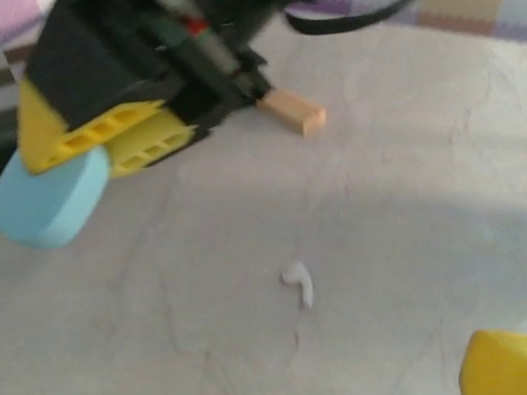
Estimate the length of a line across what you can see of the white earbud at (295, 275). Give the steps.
Real span ≈ 2.6 cm
Edges: (287, 265), (312, 296)
Span in pixels = √((312 - 287)² + (296 - 265)²) = 40 px
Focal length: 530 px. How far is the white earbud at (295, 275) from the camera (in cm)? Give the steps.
Distance from the camera = focal length · real span / span in pixels = 530 · 2.6 / 40 = 34.5 cm
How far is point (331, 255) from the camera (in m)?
0.361
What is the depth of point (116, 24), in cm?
20.9
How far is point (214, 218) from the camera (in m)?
0.398
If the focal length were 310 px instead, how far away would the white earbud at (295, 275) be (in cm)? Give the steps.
Distance from the camera = focal length · real span / span in pixels = 310 · 2.6 / 40 = 20.1 cm
